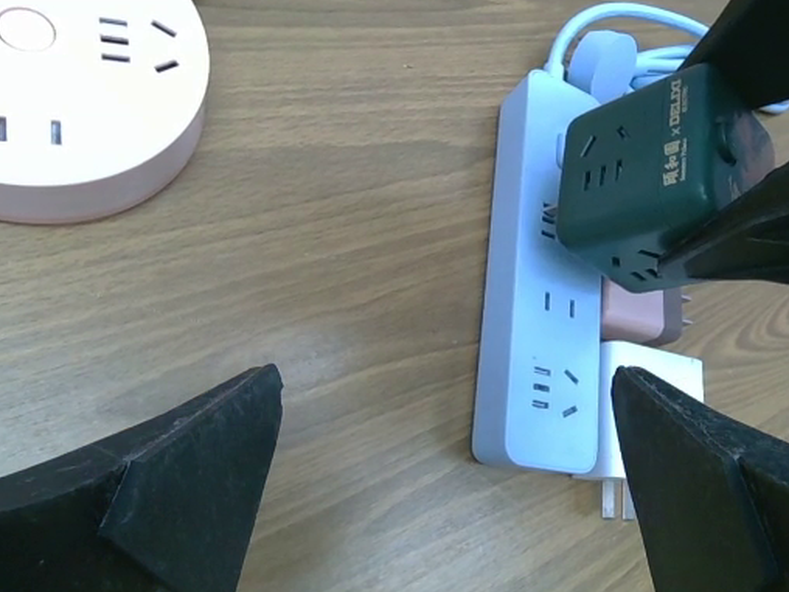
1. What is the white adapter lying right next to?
The white adapter is next to a long, pale blue power strip.
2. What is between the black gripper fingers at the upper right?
A dark green cube-shaped socket
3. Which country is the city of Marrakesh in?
Marrakesh is in Morocco.
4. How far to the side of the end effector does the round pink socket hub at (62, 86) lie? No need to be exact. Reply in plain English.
That's 11cm to the left.
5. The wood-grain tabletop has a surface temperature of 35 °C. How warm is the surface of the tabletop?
35 °C
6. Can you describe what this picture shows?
Several power sockets and plug adapters are on or above a wood-grain tabletop, with black gripper fingers reaching in from the edges.
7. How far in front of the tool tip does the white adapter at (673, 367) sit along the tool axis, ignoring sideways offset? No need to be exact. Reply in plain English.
6cm in the pointing direction.
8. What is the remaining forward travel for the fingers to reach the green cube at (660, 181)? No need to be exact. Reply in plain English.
I'd say 7cm.
